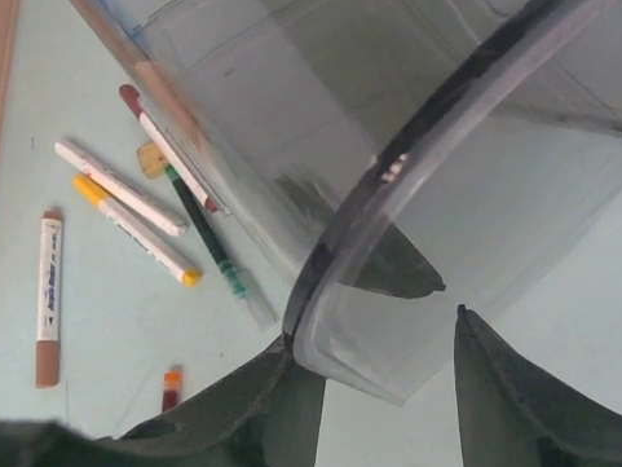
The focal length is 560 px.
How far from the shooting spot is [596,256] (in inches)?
13.62

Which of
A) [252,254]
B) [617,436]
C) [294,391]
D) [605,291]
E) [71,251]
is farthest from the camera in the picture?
[71,251]

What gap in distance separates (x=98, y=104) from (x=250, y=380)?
412 millimetres

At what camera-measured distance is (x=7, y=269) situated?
428 millimetres

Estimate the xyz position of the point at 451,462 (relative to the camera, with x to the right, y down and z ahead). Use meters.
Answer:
(0.085, 0.139, 0.325)

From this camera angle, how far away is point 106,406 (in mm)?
381

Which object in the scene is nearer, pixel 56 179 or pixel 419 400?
pixel 419 400

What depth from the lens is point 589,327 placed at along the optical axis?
33.3 centimetres

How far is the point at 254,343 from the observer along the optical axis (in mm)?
374

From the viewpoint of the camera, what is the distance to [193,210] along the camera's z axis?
0.408 m

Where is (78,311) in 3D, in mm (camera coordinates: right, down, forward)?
(-157, 54, 407)

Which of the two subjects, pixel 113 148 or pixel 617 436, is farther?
pixel 113 148

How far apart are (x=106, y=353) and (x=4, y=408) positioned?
0.243 feet

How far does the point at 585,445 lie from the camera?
0.196 ft

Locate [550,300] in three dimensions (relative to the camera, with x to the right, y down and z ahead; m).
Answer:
(0.155, 0.044, 0.343)

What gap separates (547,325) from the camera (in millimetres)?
339

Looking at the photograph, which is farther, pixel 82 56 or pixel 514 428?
pixel 82 56

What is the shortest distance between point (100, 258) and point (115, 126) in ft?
0.340

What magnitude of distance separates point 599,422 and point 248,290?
0.323 meters

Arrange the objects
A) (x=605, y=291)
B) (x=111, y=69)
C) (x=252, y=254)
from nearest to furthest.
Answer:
(x=605, y=291)
(x=252, y=254)
(x=111, y=69)

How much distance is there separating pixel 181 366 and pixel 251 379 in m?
0.299

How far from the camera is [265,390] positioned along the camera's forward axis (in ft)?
0.298
